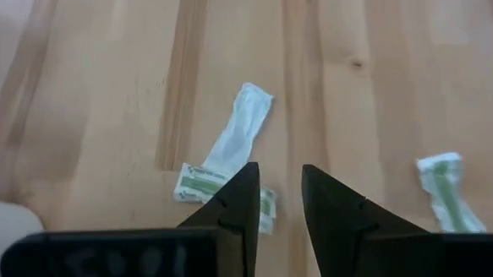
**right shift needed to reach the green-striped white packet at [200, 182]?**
No.

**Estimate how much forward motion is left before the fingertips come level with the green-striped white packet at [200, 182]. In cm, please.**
3.7 centimetres along the approach axis.

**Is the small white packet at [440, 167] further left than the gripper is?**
No.

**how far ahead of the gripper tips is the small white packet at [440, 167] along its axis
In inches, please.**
That'd be 1.7 inches.

